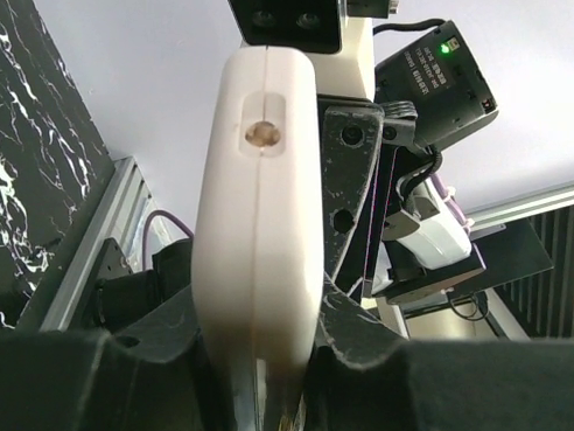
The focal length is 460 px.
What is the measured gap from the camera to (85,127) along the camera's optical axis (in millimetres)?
584

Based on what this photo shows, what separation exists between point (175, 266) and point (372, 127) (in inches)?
12.57

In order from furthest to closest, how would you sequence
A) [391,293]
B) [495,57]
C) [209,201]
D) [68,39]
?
1. [495,57]
2. [68,39]
3. [391,293]
4. [209,201]

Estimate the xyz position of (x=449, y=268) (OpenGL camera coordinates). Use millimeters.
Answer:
(181, -58, -516)

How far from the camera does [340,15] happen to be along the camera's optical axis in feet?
0.532

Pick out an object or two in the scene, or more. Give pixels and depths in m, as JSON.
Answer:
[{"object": "remote", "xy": [257, 231], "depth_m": 0.061}]

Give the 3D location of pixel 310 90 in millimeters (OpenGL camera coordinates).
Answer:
(4, 23, -82)

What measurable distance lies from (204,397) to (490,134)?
809 millimetres

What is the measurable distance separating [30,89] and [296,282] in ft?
1.686

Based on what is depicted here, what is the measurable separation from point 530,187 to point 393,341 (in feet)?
2.904

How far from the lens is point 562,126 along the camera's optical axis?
2.575 ft

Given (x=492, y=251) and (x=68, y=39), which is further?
(x=492, y=251)

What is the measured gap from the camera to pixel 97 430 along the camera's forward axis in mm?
37

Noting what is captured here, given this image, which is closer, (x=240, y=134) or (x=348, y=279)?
(x=240, y=134)

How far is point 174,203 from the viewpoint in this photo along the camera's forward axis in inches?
30.70

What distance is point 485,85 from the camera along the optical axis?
0.762 feet

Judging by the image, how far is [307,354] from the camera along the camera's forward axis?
7.0cm

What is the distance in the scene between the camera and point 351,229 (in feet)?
0.582
